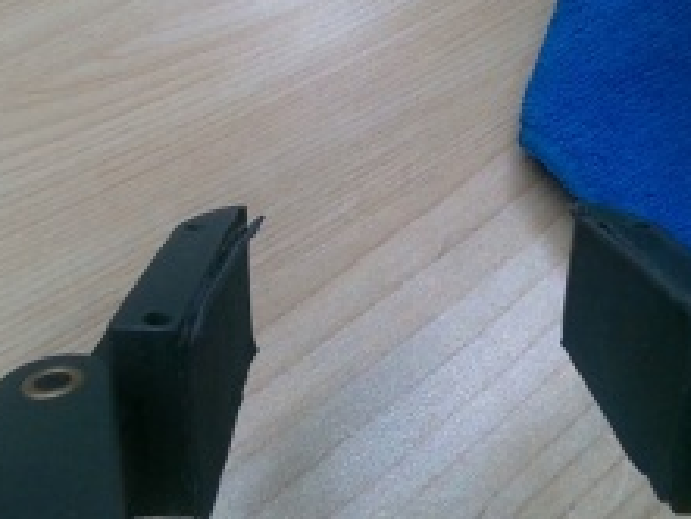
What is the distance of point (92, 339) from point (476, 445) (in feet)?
0.277

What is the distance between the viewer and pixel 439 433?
0.136m

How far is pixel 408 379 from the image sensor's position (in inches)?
5.59

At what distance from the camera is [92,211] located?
0.548ft

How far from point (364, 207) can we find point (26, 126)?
0.097 metres

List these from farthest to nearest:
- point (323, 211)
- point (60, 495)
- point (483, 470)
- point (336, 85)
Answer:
point (336, 85) → point (323, 211) → point (483, 470) → point (60, 495)

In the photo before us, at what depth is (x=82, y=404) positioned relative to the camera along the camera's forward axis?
0.226ft

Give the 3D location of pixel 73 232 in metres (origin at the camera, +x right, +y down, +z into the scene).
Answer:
(-0.066, -0.007, 0.164)

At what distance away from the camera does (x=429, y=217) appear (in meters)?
0.162

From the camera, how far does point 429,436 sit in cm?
13.6

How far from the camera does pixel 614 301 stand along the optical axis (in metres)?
0.079

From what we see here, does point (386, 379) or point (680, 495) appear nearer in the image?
point (680, 495)

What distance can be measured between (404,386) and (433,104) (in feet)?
0.259

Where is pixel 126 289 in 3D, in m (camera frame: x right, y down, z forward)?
(-0.050, 0.007, 0.155)

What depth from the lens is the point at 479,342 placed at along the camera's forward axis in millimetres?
145

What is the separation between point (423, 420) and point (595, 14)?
125 mm

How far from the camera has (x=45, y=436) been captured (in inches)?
2.55

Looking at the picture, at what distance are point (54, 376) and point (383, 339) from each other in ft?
0.273

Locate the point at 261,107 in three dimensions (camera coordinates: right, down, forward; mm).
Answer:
(-23, -41, 182)

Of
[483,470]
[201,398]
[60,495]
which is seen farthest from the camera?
[483,470]

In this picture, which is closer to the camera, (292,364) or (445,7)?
(292,364)

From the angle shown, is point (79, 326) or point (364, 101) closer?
point (79, 326)

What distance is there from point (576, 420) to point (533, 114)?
0.250 feet
